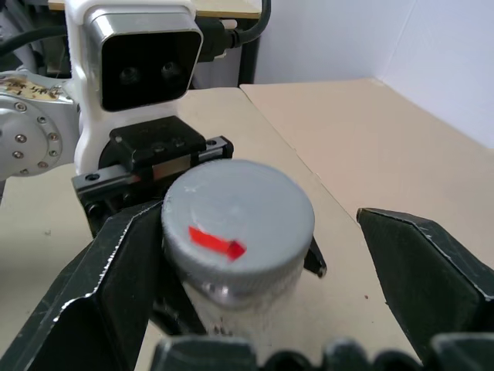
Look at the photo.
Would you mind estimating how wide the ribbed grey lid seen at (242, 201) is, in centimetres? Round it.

about 4 centimetres

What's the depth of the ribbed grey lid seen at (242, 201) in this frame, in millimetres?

about 95 millimetres

